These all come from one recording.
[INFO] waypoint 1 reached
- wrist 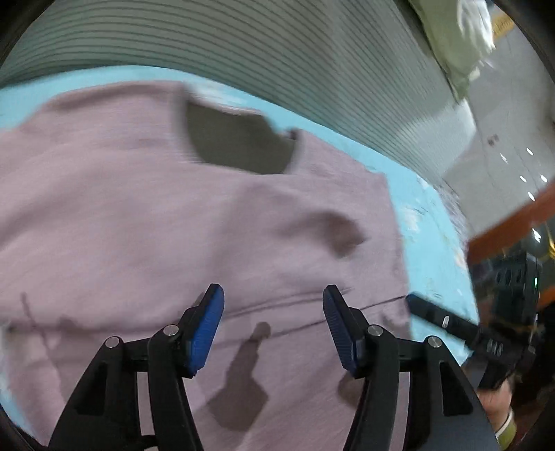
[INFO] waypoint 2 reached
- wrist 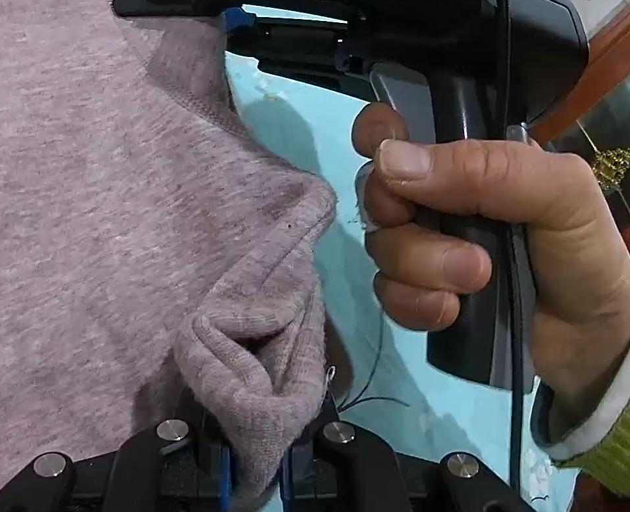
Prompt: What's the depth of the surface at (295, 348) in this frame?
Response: about 0.097 m

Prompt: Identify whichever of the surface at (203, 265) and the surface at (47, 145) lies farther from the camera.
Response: the surface at (203, 265)

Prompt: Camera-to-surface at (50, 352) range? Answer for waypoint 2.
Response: about 0.098 m

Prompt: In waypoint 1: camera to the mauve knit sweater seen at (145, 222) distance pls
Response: about 0.129 m

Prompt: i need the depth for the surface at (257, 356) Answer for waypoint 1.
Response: about 0.145 m

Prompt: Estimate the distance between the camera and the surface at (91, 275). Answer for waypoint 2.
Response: about 0.115 m

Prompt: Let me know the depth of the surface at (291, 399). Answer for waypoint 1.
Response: about 0.142 m

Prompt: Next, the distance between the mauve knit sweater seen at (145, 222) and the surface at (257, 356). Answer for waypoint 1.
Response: about 0.128 m

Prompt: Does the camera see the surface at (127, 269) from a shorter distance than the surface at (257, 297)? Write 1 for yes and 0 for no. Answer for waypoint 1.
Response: 1

